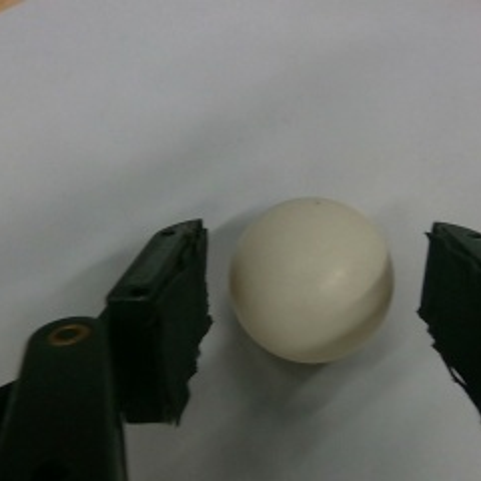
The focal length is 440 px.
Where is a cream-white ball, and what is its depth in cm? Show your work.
Position in the image: (313, 279)
Opposite edges: (311, 199), (311, 363)
Span in pixels = 363 - 199 = 164 px
Real span: about 3.8 cm
Depth = focal length * real span / span in pixels = 440 * 3.8 / 164 = 10.2 cm
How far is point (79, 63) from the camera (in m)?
0.145
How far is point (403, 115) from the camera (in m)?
0.145
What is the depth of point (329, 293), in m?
0.093
